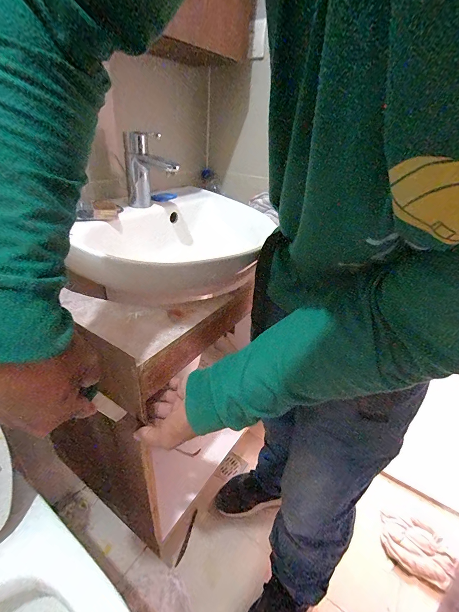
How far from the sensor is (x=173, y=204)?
2.484 feet

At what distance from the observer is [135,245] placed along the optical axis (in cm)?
68.6

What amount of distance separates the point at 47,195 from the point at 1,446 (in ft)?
1.403

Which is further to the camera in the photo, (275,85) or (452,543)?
(452,543)

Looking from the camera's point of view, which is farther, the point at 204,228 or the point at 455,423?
the point at 455,423

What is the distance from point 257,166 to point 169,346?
0.690 metres

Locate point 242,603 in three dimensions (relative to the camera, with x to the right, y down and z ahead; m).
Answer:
(0.031, 0.723, 0.723)

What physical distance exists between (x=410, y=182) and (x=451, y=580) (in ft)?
3.785

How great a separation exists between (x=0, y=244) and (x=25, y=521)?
54.6cm

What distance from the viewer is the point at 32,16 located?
0.599 ft

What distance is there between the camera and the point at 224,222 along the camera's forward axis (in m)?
0.882

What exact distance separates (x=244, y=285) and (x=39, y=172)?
17.26 inches

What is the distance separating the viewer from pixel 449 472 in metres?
1.174

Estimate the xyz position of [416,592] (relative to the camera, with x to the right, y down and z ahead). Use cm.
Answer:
(49.7, 76.0, 78.9)

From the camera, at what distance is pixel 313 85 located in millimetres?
271

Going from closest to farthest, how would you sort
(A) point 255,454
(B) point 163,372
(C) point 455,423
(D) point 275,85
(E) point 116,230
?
(D) point 275,85 → (B) point 163,372 → (E) point 116,230 → (A) point 255,454 → (C) point 455,423

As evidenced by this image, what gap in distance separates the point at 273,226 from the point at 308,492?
675 mm

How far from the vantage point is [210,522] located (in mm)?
894

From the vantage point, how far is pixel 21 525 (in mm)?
496

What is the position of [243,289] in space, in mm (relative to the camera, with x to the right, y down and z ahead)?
(29, -34, 607)

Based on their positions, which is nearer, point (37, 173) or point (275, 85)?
point (37, 173)

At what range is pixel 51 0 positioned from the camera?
18.4 cm

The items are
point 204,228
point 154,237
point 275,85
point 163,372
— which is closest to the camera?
point 275,85
